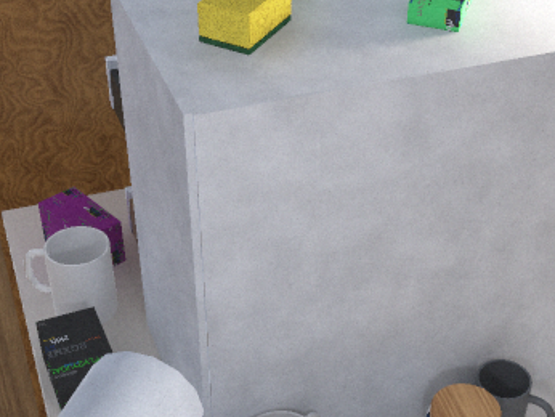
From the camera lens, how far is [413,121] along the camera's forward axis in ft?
3.174

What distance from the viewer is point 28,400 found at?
2253 mm

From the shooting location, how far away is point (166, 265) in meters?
1.136

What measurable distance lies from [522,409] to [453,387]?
0.414 feet

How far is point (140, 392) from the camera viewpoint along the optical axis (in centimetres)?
74.7

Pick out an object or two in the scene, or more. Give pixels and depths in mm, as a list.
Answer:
- sponge [244, 12]: 947 mm
- mug [512, 384]: 1227 mm

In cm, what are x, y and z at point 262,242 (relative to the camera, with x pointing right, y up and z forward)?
(-1.5, -3.3, 99.0)

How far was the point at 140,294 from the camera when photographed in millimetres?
1436

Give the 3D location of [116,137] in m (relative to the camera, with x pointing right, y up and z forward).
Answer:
(-0.271, 0.120, 1.755)

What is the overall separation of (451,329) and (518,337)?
4.31 inches

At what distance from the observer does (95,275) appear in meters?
1.337

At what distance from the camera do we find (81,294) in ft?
4.415

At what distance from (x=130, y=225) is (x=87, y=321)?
9.60 inches

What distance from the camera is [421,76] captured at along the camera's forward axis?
940mm
